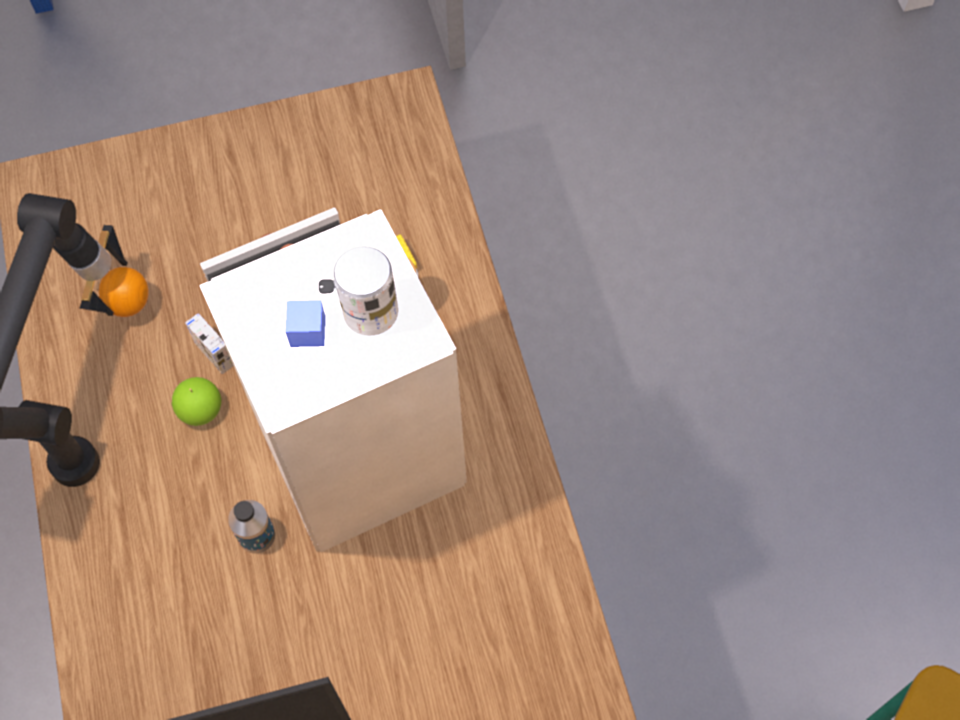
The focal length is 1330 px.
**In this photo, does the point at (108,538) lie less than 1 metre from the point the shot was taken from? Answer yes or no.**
no

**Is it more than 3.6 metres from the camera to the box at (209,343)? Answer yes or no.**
no

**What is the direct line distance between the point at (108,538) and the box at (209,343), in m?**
approx. 0.35 metres

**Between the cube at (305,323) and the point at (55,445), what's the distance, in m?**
approx. 0.59 metres

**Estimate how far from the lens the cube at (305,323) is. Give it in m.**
approx. 1.68 metres

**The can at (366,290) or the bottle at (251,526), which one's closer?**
the can

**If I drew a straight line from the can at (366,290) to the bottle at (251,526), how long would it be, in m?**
approx. 0.55 metres

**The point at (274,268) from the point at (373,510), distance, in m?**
approx. 0.46 metres

